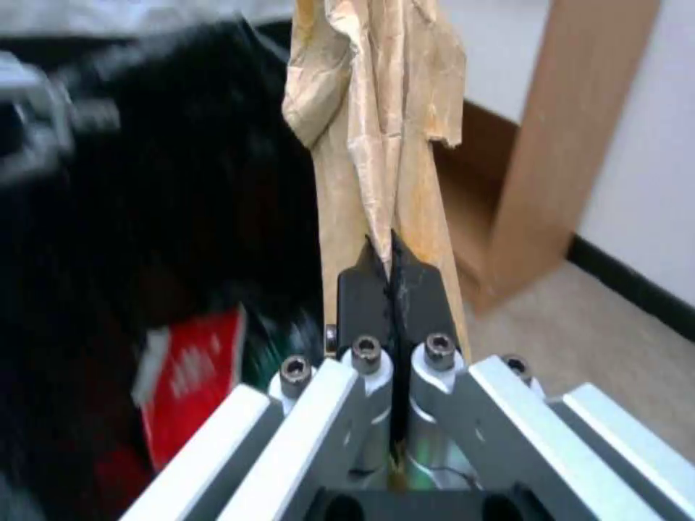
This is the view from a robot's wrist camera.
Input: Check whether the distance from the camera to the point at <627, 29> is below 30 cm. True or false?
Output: false
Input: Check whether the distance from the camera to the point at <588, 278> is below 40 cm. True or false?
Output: false
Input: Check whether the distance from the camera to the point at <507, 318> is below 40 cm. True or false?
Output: false
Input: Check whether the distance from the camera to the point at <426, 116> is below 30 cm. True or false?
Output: true
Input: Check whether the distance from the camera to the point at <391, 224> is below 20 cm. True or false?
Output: true
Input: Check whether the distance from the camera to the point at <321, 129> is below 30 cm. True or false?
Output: true
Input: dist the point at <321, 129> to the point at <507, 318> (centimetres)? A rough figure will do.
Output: 60
